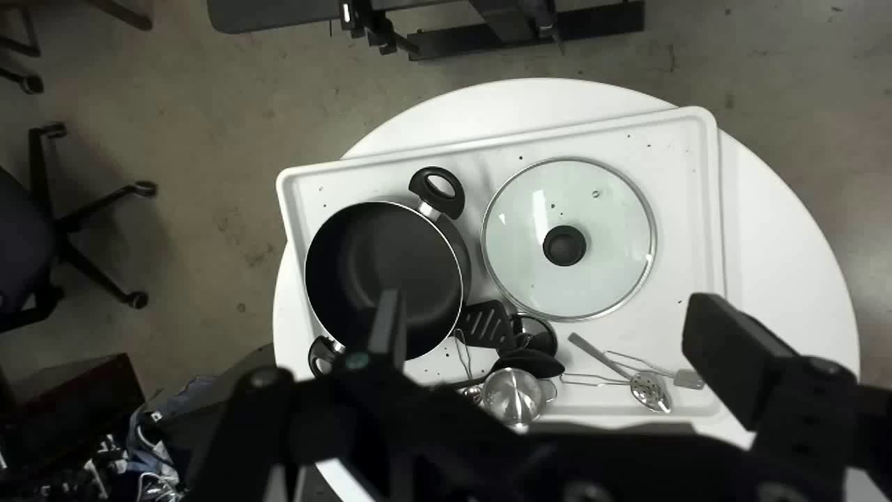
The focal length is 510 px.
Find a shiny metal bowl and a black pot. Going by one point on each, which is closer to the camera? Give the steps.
Shiny metal bowl: at (513, 395), depth ≈ 75.3 cm
Black pot: at (391, 258), depth ≈ 84.7 cm
Depths: 75.3 < 84.7
Answer: shiny metal bowl
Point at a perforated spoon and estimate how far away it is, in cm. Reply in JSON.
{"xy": [649, 392], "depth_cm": 76.6}
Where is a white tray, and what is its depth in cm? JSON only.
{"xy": [690, 209], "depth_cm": 69.4}
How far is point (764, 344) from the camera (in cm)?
12.8
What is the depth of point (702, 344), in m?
0.149
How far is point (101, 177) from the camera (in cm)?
188.6
